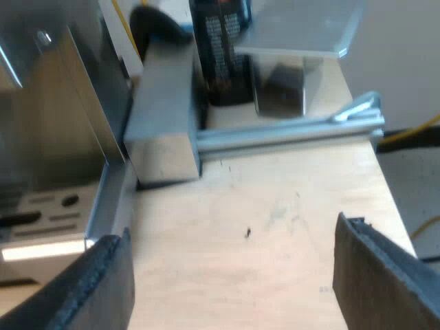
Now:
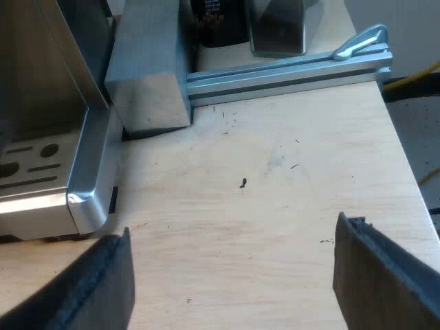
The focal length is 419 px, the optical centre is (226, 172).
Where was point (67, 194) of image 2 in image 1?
[86, 240]
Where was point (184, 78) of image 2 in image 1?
[195, 136]
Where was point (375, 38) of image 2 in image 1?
[369, 104]
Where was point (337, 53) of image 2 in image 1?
[335, 118]
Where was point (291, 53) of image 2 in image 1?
[292, 116]
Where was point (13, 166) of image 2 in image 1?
[35, 214]
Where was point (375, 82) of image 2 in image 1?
[369, 143]
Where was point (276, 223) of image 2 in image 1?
[278, 272]
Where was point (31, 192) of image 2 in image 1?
[53, 238]
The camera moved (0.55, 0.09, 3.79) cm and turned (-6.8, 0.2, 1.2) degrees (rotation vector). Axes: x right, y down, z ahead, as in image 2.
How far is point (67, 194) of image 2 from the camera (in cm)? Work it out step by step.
Same point in image 1: (86, 240)
Lens distortion: small
With the camera's turn undone = (86, 240) rotated by (6.8, -0.2, -1.2) degrees = (87, 193)
Disparity in x = 87 − 67 = 20 px
Pixels from centre = 87 − 226 = -139 px
Depth = (focal length × move right − pixels from centre × move ahead) / disparity = (419 × 0.55 − (-139) × 3.79) / 20 = (230.45 − (-526.81)) / 20 = 757.26 / 20 = 37.9 cm
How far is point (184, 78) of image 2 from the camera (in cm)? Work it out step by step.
Same point in image 1: (195, 136)
Lens distortion: small
With the camera's turn undone = (195, 136) rotated by (6.8, -0.2, -1.2) degrees = (192, 86)
Disparity in x = 192 − 184 = 8 px, too small to triangulate
Estimated depth ≈ 50.3 cm
